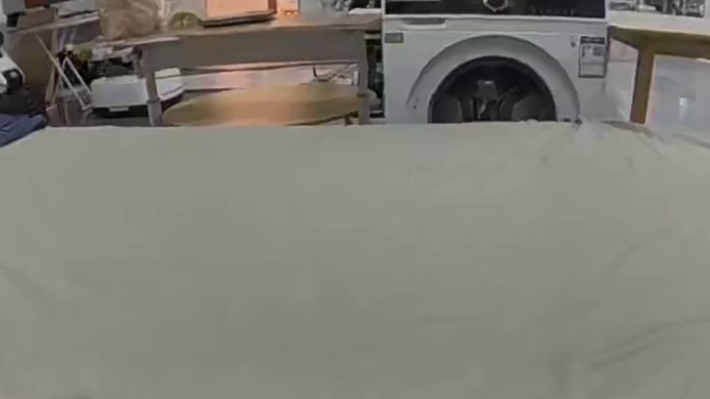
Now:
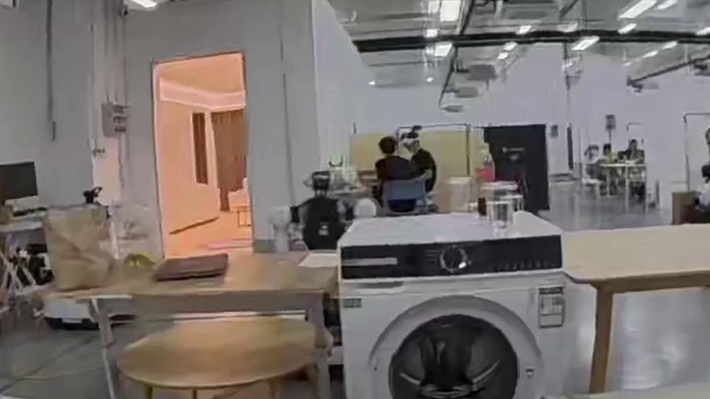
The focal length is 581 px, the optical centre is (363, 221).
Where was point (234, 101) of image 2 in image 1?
out of view
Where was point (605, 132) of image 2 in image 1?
out of view
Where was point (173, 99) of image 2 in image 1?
out of view
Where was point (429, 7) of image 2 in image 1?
out of view
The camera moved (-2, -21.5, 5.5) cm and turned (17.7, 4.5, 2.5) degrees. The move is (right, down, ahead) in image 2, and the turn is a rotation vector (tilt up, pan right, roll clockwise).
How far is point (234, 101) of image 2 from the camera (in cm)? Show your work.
Match in image 1: out of view, so can't triangulate
Estimated depth ≈ 665.1 cm
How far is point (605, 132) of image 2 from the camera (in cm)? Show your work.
Match in image 1: out of view, so can't triangulate
Estimated depth ≈ 765.7 cm
